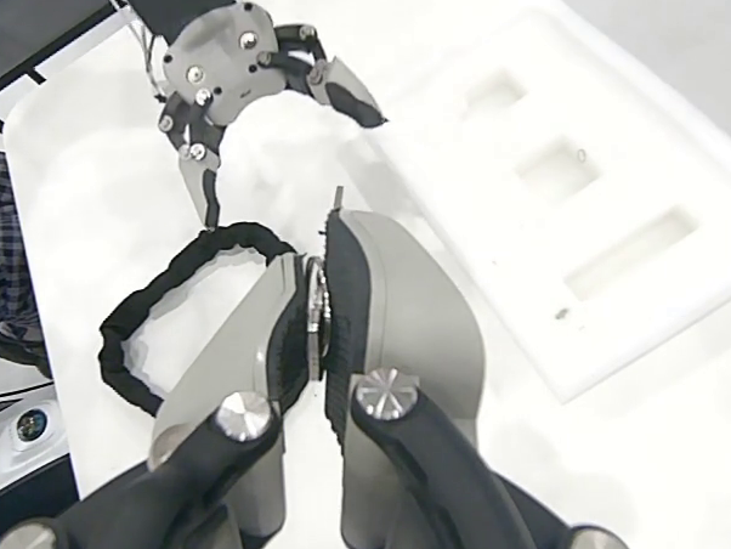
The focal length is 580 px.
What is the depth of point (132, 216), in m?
0.610
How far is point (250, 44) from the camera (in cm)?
35.4
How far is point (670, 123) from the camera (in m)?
0.420
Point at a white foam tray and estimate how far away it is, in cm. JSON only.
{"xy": [595, 209], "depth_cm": 42.4}
